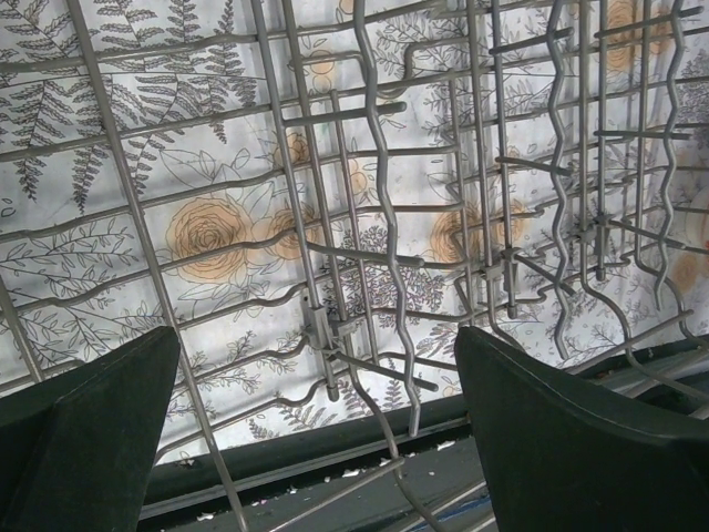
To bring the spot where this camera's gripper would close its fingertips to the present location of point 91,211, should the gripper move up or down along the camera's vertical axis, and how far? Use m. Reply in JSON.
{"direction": "up", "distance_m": 0.043}

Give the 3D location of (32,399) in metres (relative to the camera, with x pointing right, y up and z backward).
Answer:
(-0.058, -0.024, -0.082)

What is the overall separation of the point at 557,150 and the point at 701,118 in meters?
0.166

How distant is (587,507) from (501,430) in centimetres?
3.6

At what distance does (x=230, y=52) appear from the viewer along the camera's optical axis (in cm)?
20.3

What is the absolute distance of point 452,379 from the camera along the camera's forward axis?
317mm

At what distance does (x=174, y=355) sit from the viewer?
14.1cm

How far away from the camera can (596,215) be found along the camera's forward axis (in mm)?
335

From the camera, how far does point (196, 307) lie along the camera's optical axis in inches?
8.76

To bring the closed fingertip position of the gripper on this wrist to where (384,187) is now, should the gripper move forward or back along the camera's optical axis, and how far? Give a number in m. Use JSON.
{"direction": "forward", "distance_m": 0.077}

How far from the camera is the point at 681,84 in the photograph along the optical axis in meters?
0.359

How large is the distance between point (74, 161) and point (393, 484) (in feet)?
0.875

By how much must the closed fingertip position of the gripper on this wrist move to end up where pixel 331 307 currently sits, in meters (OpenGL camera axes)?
(-0.001, -0.002, -0.110)

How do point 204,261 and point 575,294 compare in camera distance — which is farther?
point 575,294

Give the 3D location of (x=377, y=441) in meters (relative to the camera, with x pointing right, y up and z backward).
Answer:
(0.014, -0.111, -0.301)

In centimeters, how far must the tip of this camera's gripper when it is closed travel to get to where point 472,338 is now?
4.6

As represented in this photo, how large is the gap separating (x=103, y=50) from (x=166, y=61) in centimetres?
2.4

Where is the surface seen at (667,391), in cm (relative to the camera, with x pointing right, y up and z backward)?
(28.2, -11.4, -44.2)

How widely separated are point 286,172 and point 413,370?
14.8 cm

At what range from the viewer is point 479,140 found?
0.882 ft

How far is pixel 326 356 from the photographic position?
251 millimetres

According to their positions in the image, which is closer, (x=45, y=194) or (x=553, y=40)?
(x=45, y=194)

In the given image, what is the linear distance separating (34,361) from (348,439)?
0.177 metres

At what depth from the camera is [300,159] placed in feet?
0.754

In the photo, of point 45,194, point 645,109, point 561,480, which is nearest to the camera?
point 561,480

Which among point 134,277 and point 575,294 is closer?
point 134,277

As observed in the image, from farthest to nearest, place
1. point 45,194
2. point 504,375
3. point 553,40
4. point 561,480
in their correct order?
point 553,40 > point 45,194 > point 504,375 > point 561,480
